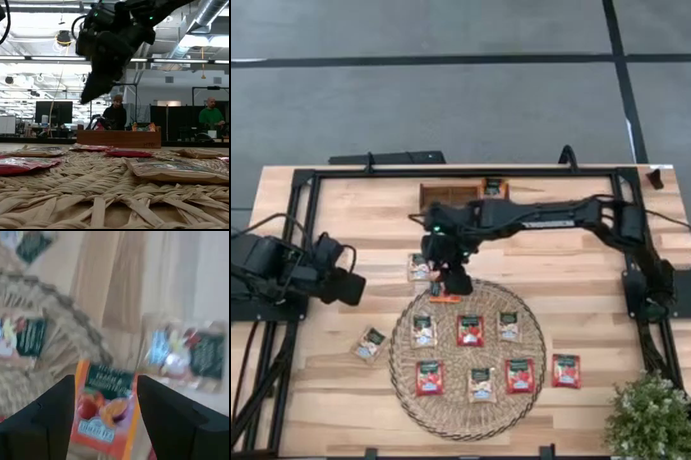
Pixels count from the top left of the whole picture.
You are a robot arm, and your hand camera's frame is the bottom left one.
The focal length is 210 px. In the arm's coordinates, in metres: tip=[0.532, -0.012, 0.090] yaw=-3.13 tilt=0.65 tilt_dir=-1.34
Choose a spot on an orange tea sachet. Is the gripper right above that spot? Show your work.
Orange tea sachet: at (103, 407)
Spot straight below the gripper: (112, 391)
Offset right in the picture: about -0.009 m
Offset up in the picture: about -0.014 m
Picture right, in the arm's axes = (cos(yaw), sin(yaw)) = (cos(-3.13), sin(-3.13)) = (-1.000, -0.012)
Picture up, in the arm's axes = (-sin(yaw), cos(yaw)) = (0.012, -1.000)
Move = offset right * picture right + offset up * picture up = -0.009 * (-1.000, -0.012) + (-0.014) * (0.012, -1.000) = (0.009, 0.014) m
Target = tip + move = (0.532, -0.012) + (0.009, 0.014) = (0.541, 0.002) m
Length of the move = sqrt(0.009^2 + 0.014^2) = 0.017 m
Lined up (within 0.02 m)? 0.017 < 0.02, so yes
